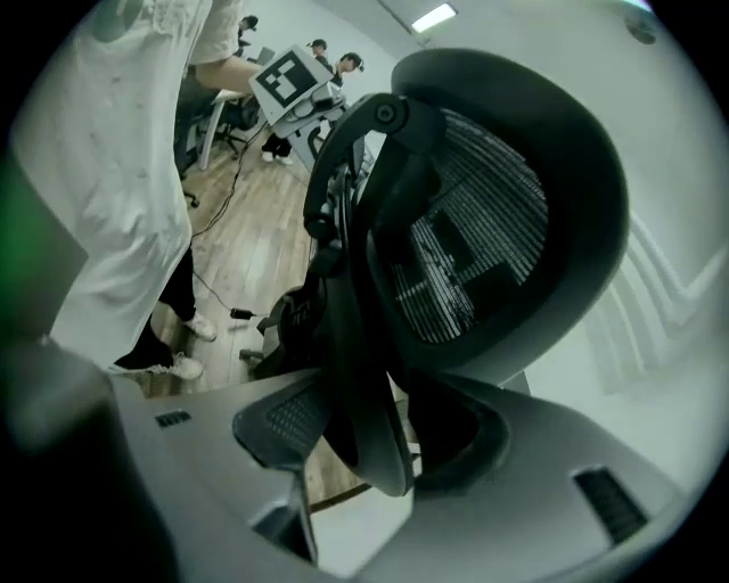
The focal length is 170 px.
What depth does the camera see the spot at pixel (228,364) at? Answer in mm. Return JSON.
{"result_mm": 725}
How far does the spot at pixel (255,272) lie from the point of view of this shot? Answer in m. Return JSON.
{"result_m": 1.073}
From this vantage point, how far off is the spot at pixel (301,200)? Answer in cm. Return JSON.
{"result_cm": 174.9}
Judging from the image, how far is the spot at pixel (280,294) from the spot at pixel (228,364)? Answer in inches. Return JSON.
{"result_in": 22.3}
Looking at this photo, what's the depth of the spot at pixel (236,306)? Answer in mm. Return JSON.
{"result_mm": 890}
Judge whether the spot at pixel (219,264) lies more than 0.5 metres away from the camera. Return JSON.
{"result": true}
